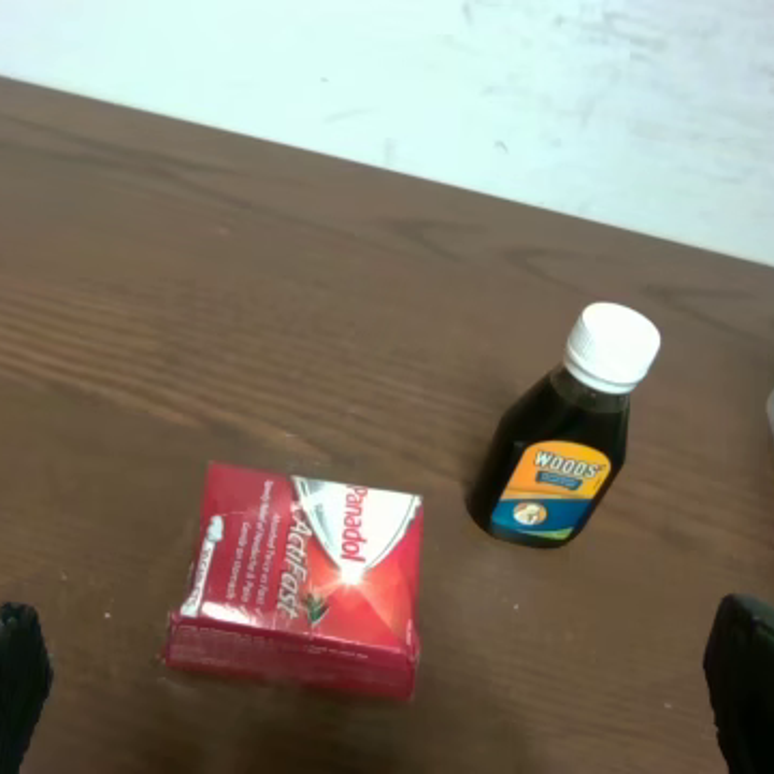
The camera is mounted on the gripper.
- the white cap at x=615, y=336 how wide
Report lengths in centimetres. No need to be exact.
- Roughly 3 centimetres.
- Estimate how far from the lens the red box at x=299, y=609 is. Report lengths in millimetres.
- Roughly 232 millimetres.
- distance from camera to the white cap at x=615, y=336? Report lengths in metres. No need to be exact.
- Roughly 0.25 metres.
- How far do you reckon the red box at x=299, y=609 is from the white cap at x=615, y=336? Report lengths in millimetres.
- Roughly 146 millimetres.
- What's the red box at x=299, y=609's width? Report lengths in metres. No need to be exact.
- Roughly 0.08 metres.
